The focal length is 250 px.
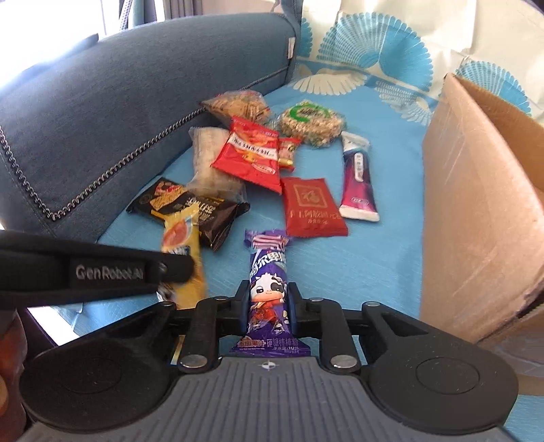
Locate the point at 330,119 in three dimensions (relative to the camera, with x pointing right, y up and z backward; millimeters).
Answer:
(82, 146, -314)

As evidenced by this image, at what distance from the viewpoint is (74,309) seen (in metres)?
0.159

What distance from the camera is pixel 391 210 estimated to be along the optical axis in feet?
0.789

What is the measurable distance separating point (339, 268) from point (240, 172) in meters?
0.115

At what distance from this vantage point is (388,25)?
1.235 ft

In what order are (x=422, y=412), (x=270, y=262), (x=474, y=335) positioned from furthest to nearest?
1. (x=270, y=262)
2. (x=474, y=335)
3. (x=422, y=412)

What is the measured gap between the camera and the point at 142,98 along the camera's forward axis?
0.217 meters

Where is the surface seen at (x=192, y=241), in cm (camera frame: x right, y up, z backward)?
(-5.4, -0.9, -17.4)

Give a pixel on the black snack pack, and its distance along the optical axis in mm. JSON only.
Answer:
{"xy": [217, 221], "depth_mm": 200}

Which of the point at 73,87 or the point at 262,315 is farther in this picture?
the point at 73,87

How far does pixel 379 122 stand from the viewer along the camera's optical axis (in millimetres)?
370

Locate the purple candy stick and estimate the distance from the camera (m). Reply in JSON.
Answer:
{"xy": [269, 289], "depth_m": 0.128}

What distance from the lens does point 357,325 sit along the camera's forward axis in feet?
0.278

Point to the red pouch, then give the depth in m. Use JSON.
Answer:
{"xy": [252, 156], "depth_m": 0.238}

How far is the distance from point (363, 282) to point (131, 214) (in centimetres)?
22.5

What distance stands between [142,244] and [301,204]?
145mm

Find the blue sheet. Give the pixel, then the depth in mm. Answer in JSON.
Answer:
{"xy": [391, 244], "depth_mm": 210}

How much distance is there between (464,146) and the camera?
154 millimetres

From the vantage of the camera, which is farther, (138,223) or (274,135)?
(274,135)

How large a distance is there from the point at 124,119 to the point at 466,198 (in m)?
0.306

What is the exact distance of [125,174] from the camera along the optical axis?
0.763 ft
